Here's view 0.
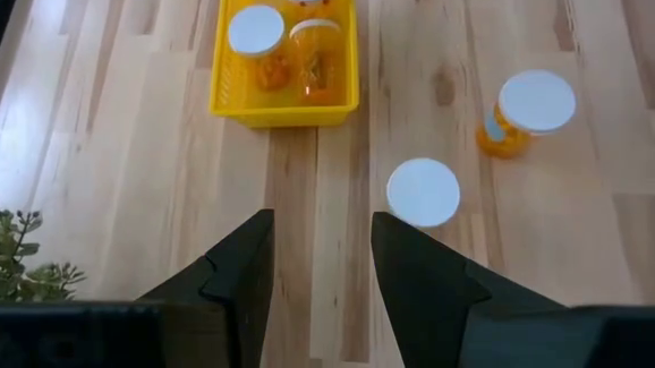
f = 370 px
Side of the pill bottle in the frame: right.
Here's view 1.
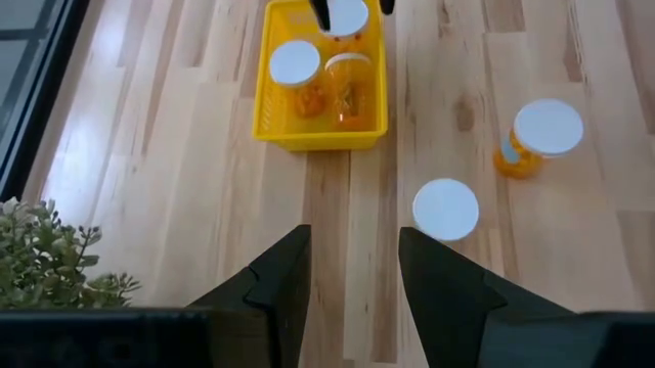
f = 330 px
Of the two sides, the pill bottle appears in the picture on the right.
